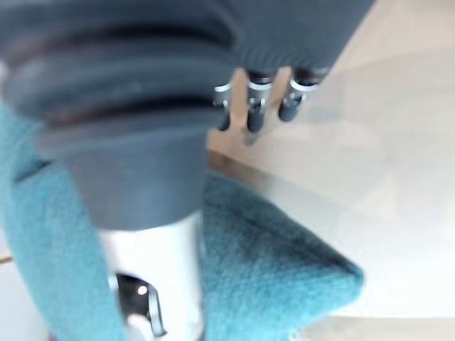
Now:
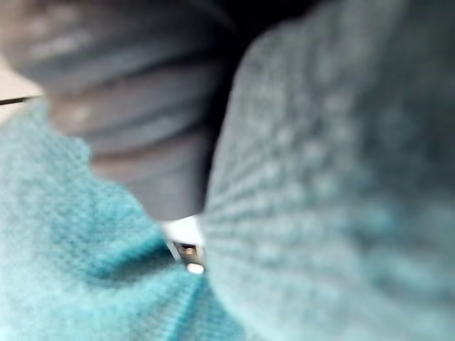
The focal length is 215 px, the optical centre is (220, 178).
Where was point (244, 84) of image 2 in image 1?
out of view
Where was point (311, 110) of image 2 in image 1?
out of view
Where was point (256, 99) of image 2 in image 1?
out of view
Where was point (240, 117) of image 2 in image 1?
out of view
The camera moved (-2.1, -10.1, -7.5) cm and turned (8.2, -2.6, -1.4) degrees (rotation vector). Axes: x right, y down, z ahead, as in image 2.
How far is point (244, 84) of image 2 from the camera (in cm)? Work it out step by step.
Match in image 1: out of view, so can't triangulate
Depth by eye ≈ 6.7 cm
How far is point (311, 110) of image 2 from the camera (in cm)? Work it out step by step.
Match in image 1: out of view, so can't triangulate
Depth by eye ≈ 4.8 cm
